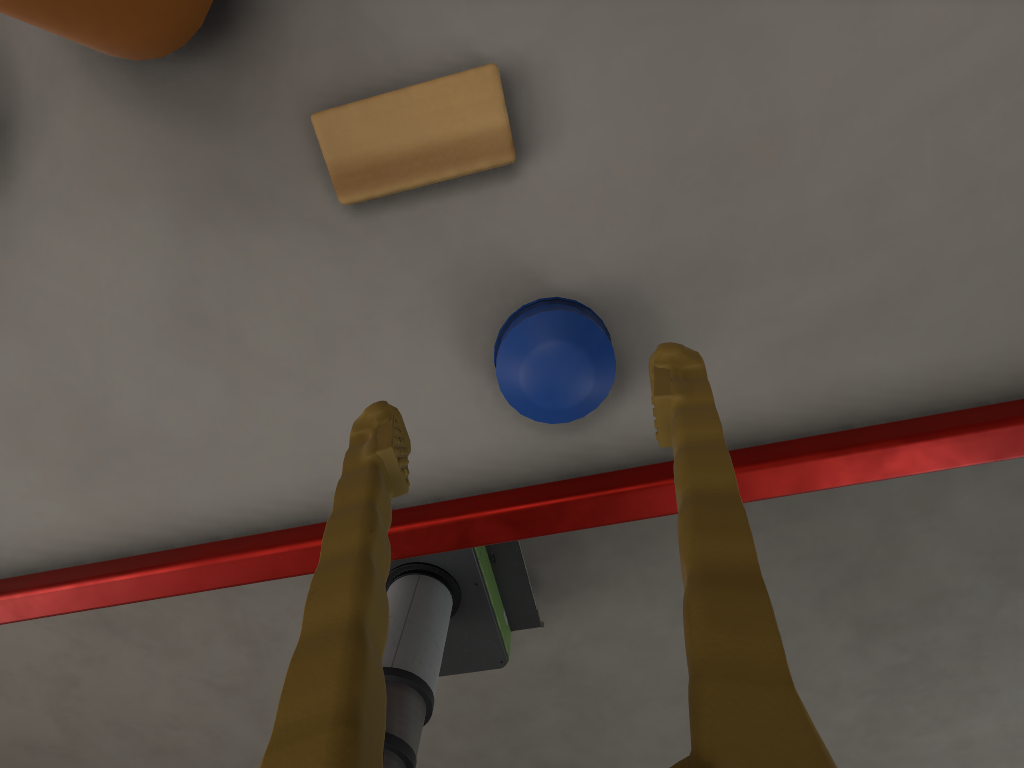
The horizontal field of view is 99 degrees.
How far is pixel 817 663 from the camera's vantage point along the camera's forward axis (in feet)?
4.730

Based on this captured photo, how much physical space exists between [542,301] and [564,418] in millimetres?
71

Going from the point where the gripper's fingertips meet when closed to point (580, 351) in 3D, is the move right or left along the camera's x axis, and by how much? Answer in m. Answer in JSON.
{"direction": "right", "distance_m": 0.032}

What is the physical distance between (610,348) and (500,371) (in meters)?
0.064

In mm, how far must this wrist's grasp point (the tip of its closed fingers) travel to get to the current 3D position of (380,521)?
79

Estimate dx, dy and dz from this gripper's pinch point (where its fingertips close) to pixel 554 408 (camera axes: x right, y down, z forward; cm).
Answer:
(1.9, 0.7, 7.3)

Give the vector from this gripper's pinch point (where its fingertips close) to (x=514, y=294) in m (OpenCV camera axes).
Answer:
(-0.004, -0.061, 0.091)

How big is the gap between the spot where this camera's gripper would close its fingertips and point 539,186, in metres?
0.136

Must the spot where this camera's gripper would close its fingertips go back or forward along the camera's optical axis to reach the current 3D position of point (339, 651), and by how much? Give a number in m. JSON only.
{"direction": "back", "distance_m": 0.102}

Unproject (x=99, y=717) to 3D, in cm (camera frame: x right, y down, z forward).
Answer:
(-156.1, 126.2, 164.3)

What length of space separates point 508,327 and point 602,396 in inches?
2.76

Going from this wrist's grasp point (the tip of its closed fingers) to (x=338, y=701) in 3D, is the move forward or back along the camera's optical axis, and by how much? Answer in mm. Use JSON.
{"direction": "back", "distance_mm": 110}

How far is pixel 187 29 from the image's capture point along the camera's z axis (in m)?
0.204

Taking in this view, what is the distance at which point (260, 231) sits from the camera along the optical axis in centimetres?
25.5

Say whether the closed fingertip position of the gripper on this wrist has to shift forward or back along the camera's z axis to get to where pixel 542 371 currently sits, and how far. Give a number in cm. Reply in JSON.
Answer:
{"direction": "forward", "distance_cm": 6.5}

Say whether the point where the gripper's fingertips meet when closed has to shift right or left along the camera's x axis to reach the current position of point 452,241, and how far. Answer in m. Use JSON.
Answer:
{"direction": "left", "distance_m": 0.040}

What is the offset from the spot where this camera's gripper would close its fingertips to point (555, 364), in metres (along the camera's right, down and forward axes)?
(0.019, -0.017, 0.064)

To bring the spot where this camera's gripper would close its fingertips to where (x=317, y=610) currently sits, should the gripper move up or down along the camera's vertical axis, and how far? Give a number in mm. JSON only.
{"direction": "down", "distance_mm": 36}

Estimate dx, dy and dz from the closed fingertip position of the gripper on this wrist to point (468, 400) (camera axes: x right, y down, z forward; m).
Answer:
(-0.034, 0.004, 0.116)

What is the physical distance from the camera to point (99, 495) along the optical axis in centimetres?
32.5
